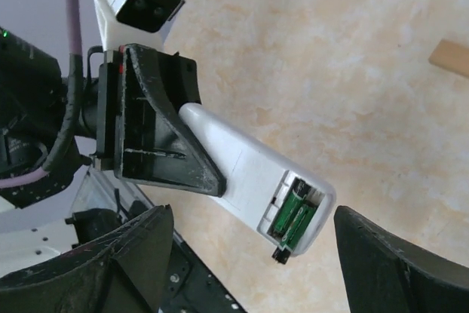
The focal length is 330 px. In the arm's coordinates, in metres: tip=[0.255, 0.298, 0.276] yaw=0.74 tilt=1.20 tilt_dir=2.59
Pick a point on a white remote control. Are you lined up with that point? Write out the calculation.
White remote control: at (242, 165)
Where the gripper would land if lowered vertically: (314, 221)
Error right in the image ≈ -0.043 m
Error up in the image ≈ 0.038 m
Image right, in the arm's axes = (cos(yaw), sin(yaw)) = (cos(0.74), sin(0.74)) = (0.738, 0.674)
Image up, in the arm's axes = (-sin(yaw), cos(yaw)) = (-0.674, 0.738)
Move = error right × image right + error up × image up = -0.043 × (0.738, 0.674) + 0.038 × (-0.674, 0.738) = (-0.057, -0.001) m
Target = tip + move = (0.255, 0.298) + (-0.057, -0.001) = (0.198, 0.297) m
Length of the move = √((-0.057)² + (-0.001)²) = 0.057 m
Lined up (within 0.02 m)? 0.057 ≥ 0.02, so no
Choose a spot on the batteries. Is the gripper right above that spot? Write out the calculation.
Batteries: at (293, 210)
Where the gripper would land if lowered vertically: (314, 221)
Error right in the image ≈ -0.013 m
Error up in the image ≈ 0.006 m
Image right, in the arm's axes = (cos(yaw), sin(yaw)) = (cos(0.74), sin(0.74)) = (0.738, 0.674)
Image up, in the arm's axes = (-sin(yaw), cos(yaw)) = (-0.674, 0.738)
Move = error right × image right + error up × image up = -0.013 × (0.738, 0.674) + 0.006 × (-0.674, 0.738) = (-0.014, -0.004) m
Target = tip + move = (0.255, 0.298) + (-0.014, -0.004) = (0.241, 0.294) m
Length of the move = √((-0.014)² + (-0.004)²) = 0.015 m
Lined up (within 0.02 m)? 0.015 < 0.02, so yes
